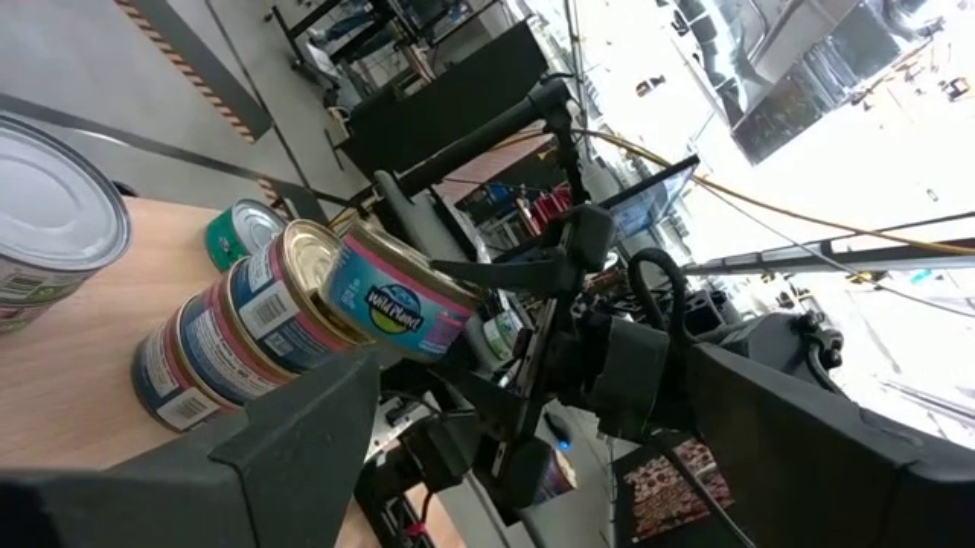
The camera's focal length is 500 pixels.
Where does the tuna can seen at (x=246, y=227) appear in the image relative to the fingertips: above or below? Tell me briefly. The tuna can seen at (x=246, y=227) appears above the fingertips in the image.
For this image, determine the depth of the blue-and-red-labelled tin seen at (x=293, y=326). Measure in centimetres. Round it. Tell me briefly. Somewhere near 26 cm.
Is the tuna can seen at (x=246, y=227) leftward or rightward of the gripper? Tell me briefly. That's left.
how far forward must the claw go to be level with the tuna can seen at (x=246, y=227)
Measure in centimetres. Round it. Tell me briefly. The tuna can seen at (x=246, y=227) is 31 cm ahead.
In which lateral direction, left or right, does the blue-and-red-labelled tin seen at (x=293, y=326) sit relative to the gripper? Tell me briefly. Left, no doubt.
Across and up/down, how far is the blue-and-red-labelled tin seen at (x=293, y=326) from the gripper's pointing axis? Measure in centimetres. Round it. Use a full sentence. Move the gripper 12 cm to the left and 6 cm down.
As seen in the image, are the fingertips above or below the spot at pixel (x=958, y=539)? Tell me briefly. The fingertips appear above the spot at pixel (x=958, y=539) in the image.
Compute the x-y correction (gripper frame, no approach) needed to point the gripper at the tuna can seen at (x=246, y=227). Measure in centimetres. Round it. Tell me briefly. It's 22 cm to the left and 4 cm down.
